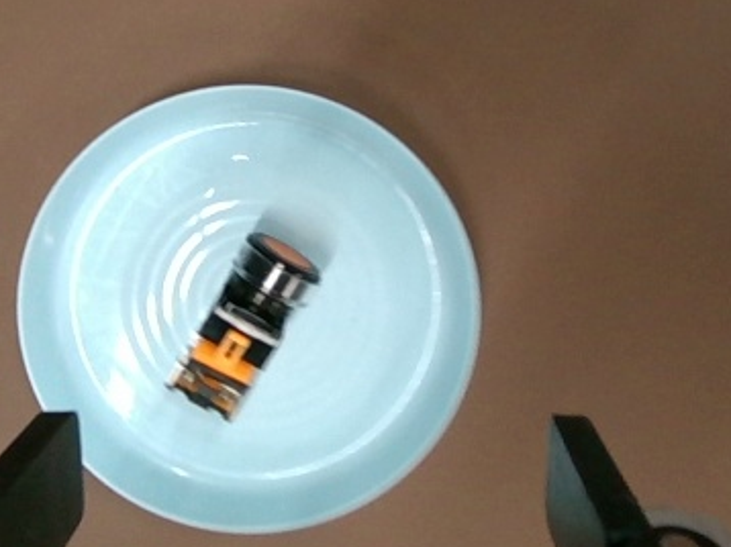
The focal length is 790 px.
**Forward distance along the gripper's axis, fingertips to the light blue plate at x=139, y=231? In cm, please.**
16

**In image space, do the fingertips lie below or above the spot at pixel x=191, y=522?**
above

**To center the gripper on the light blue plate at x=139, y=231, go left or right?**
left

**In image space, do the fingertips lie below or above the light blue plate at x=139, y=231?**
below

